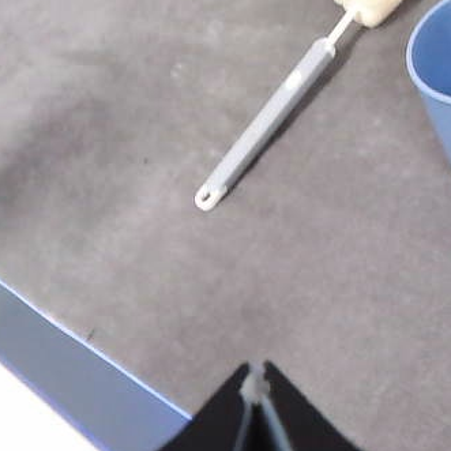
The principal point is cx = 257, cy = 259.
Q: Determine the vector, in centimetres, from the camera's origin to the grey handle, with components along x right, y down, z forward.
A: 4.7, -15.5, 47.3
